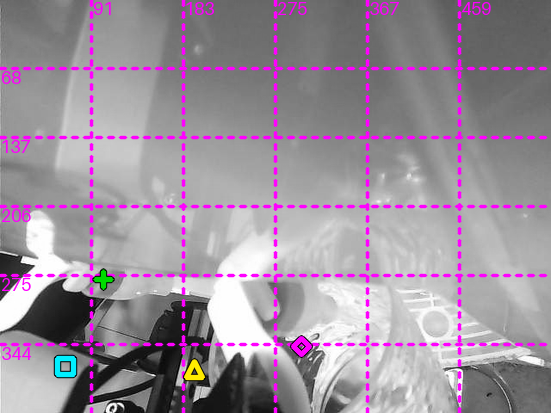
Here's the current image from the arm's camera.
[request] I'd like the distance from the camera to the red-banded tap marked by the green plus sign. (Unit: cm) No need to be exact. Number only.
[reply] 18
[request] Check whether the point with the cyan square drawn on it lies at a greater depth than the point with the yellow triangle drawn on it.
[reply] nope
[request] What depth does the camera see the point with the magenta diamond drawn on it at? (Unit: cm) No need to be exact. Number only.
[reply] 20
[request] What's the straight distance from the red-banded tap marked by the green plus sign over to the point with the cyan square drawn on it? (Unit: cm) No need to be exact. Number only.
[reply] 10
